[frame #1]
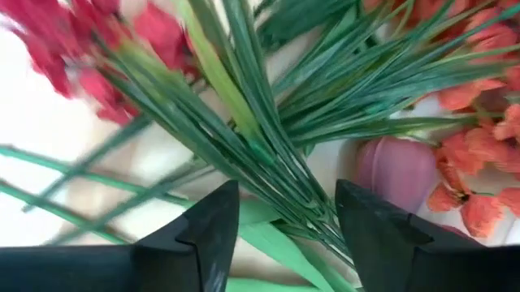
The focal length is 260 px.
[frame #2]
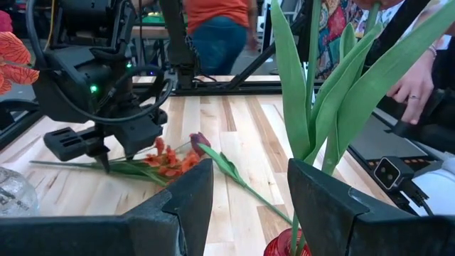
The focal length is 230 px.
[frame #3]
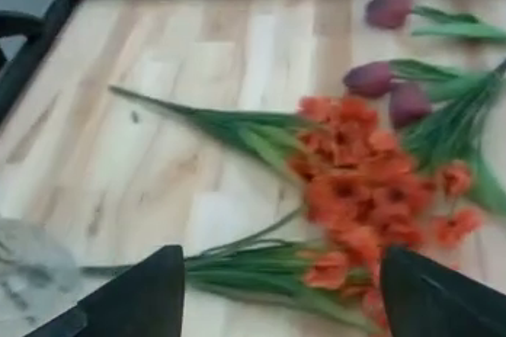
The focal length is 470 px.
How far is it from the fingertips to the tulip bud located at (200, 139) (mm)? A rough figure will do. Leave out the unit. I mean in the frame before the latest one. 356
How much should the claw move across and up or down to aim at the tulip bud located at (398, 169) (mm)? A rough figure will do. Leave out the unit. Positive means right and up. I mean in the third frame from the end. 53, 3
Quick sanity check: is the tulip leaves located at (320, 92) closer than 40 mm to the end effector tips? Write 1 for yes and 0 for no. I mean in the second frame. 0
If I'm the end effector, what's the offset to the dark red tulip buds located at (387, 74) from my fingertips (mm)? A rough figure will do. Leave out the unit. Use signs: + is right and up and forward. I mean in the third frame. 125, 5, 346
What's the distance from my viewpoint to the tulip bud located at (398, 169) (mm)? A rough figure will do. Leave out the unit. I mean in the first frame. 122
